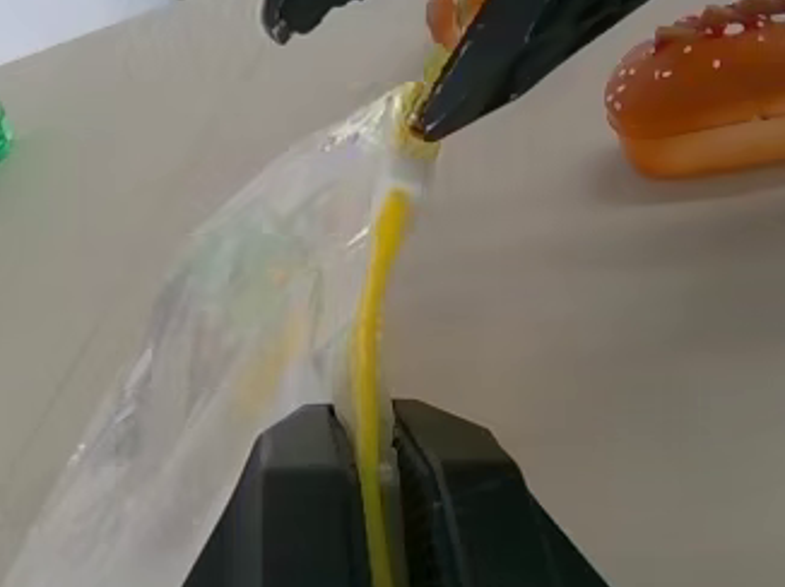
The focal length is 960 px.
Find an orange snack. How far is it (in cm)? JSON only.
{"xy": [764, 80], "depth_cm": 25.9}
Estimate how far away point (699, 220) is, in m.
0.260
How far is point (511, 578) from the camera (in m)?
0.068
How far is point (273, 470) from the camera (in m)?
0.078
